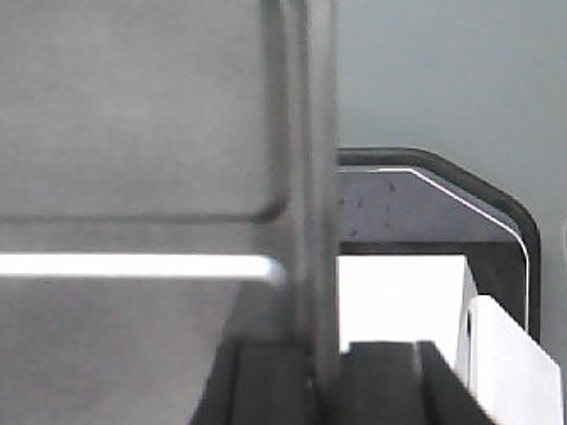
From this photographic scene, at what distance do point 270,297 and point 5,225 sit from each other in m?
0.043

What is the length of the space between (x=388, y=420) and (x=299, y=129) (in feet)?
0.149

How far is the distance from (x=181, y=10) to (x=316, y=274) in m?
0.044

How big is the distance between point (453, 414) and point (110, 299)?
0.060 meters

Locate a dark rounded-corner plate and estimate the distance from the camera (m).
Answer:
[451,194], 0.831 m

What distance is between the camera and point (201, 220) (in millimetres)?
129

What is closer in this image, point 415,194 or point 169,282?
point 169,282

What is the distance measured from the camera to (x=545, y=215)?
0.990 m

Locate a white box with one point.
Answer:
(510,381)

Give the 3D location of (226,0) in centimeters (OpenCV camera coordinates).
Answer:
(-0.8, -3.1, 12.0)

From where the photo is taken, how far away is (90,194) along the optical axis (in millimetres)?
131

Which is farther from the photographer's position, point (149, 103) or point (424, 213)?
point (424, 213)

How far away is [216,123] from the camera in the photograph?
0.412ft

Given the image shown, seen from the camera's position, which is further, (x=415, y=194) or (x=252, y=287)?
(x=415, y=194)

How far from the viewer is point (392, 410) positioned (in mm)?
104

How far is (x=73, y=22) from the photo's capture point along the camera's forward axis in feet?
0.405

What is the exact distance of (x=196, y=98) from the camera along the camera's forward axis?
0.124 m

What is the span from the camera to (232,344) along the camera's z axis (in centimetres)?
12.1

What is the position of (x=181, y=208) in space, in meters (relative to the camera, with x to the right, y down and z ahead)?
(-0.016, -0.001, 0.129)
